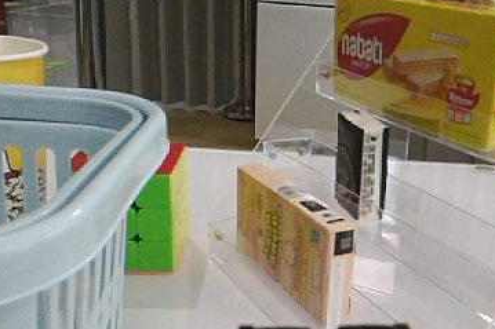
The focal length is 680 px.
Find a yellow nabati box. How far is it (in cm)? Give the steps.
Position in the image: (446, 68)
Edges: (425, 128), (441, 1)
Span in pixels = √((441 − 425)² + (128 − 1)²) = 128 px
Physical span ≈ 9.1 cm
Depth = focal length × physical span / span in pixels = 680 × 9.1 / 128 = 48.3 cm
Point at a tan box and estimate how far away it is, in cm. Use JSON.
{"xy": [298, 240], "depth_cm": 51.1}
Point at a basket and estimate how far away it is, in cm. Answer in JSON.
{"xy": [7, 194], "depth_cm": 39.5}
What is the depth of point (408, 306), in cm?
54.9
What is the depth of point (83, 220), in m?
0.227
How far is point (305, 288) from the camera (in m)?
0.510
